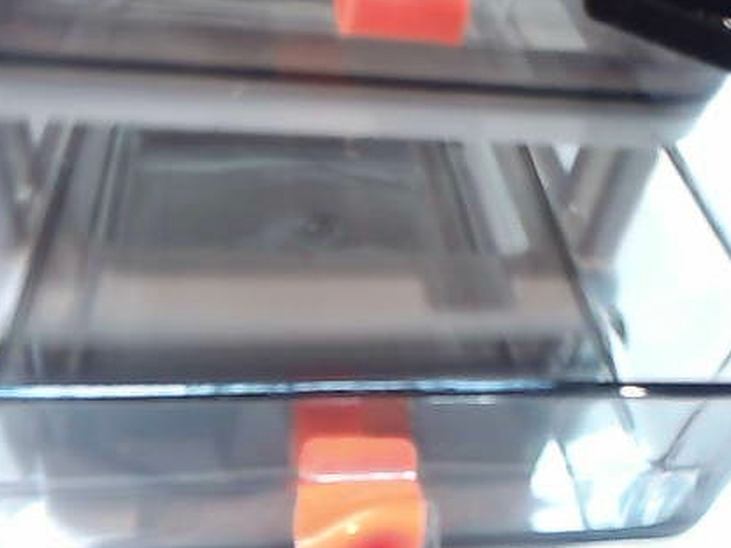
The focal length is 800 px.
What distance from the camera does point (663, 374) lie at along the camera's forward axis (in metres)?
0.229

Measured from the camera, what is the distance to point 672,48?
0.098 m

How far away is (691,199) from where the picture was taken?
29.7 centimetres

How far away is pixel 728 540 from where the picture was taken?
0.628ft

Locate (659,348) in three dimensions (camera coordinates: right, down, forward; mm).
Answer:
(89, 23, 237)

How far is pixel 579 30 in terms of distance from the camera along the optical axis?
0.407 feet

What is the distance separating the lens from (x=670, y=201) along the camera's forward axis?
295 mm

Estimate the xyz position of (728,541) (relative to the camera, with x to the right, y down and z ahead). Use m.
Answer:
(0.089, 0.066, 0.191)

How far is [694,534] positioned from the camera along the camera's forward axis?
191 mm

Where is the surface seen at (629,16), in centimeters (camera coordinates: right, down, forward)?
(3.4, -3.3, 9.9)

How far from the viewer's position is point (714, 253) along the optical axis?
0.275m

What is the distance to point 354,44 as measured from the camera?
0.122 metres
